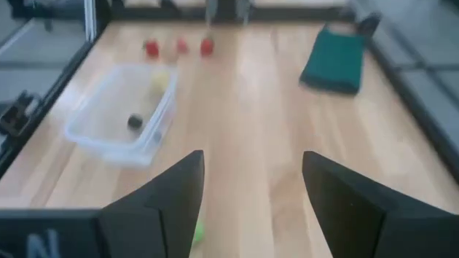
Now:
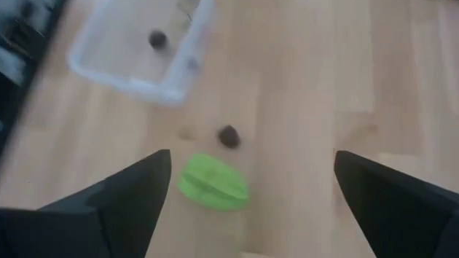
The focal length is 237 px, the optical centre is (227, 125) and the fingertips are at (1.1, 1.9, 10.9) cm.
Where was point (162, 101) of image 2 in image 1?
[132, 164]
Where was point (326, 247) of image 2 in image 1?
out of view
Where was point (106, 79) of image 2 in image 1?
[91, 142]
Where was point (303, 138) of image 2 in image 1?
[245, 186]
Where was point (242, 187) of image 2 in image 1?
[200, 232]
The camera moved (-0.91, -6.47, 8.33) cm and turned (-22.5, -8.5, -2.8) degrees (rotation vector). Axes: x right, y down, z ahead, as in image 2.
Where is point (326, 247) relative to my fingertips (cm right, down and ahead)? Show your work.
Match in image 1: out of view, so can't triangulate
Depth by eye ≈ 24.2 cm
Right of the camera ≈ 10.2 cm
Down from the camera ≈ 12.6 cm
From the fingertips = (right, down, depth) - fingertips = (10.2, 12.6, 24.2) - (1.1, 1.9, 10.9) = (9.1, 10.7, 13.3) cm
Between the fingers? no
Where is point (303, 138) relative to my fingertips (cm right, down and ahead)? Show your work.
Match in image 1: (245, 186)
Lens distortion: small
Corrected for the turn = (245, 186) rotated by (22.5, 8.5, 2.8) degrees = (280, 93)
Shift in y = 93 - 138 = -45 px
Pixels from centre = 93 - 125 = -32 px
Depth = (focal length * move down - pixels from centre * move ahead) / shift = (237 * (-6.47) - (-32) * 8.33) / (-45) = (-1533.39 - (-266.56)) / (-45) = -1266.83 / (-45) = 28.2 cm
Right of the camera = (x - centre x) * depth / focal length = (303 - 227) * 28.2 / 237 = 9.0 cm
Down from the camera = (y - centre y) * depth / focal length = (138 - 125) * 28.2 / 237 = 1.5 cm
From the fingertips = (right, down, depth) - fingertips = (9.0, 1.5, 28.2) - (1.1, 1.9, 10.9) = (7.9, -0.4, 17.3) cm
Between the fingers? no
